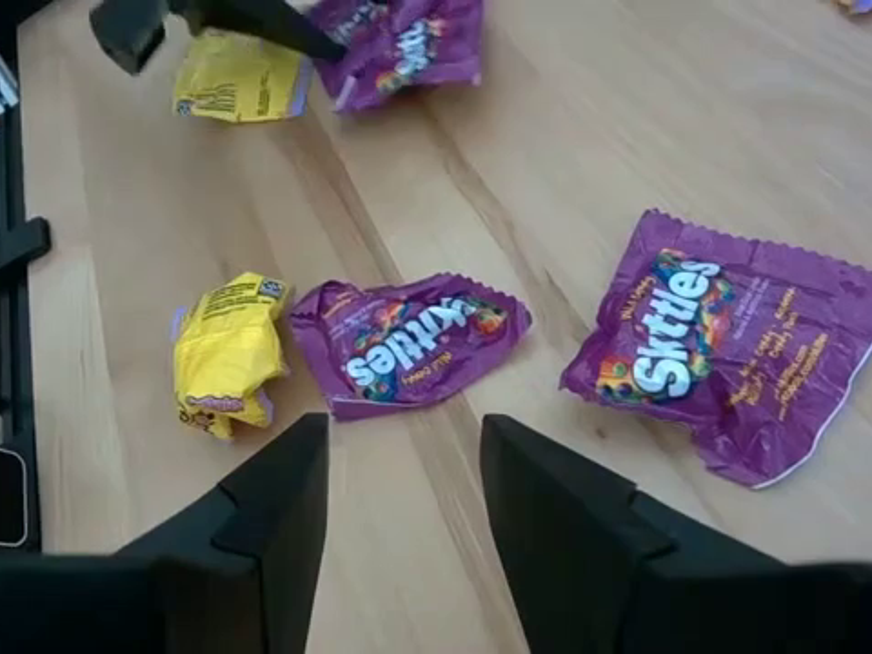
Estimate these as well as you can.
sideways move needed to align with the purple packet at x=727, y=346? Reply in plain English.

10.0 cm to the right, roughly.

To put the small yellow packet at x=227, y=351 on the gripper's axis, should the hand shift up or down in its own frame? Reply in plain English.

Shift down.

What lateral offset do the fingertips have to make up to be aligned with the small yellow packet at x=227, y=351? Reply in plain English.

That's 5.5 cm to the left.

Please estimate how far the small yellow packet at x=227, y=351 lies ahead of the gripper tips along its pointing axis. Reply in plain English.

Looks like 10.2 cm.

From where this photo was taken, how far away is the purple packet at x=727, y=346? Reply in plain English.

17.1 cm from the camera.

